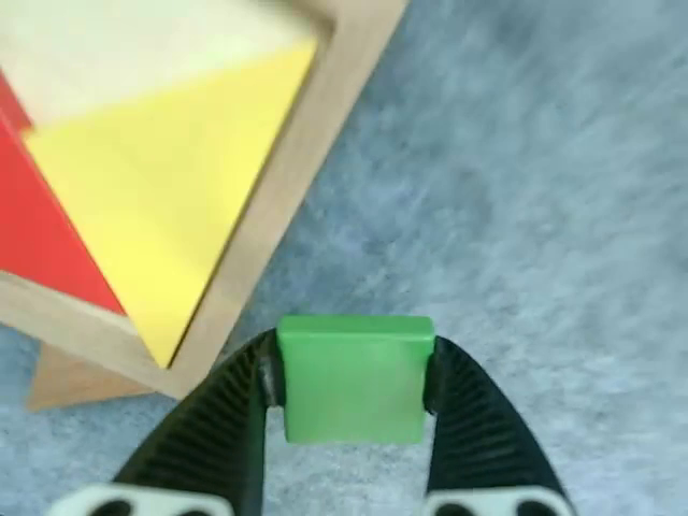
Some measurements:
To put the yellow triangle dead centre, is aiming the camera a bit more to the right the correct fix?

No.

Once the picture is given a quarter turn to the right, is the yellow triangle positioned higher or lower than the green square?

Higher.

